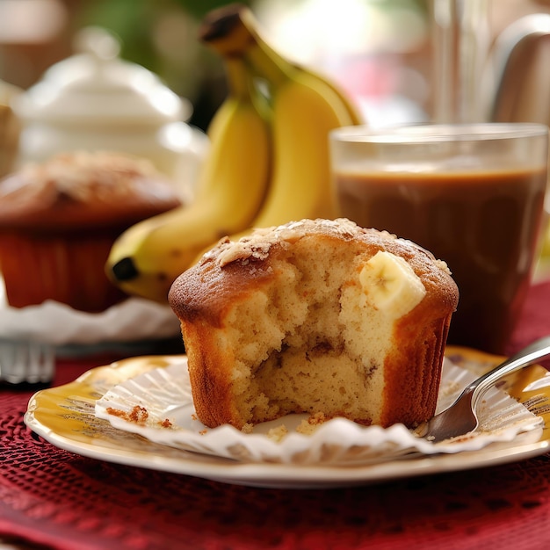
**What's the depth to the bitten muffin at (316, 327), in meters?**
0.381 meters.

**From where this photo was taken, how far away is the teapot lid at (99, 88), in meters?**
0.610 meters.

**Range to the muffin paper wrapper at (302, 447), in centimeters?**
32.5 centimeters.

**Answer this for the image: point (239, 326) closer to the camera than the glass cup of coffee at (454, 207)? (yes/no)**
Yes.

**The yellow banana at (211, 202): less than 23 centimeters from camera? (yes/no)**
No.

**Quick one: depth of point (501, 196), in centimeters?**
42.9 centimeters.

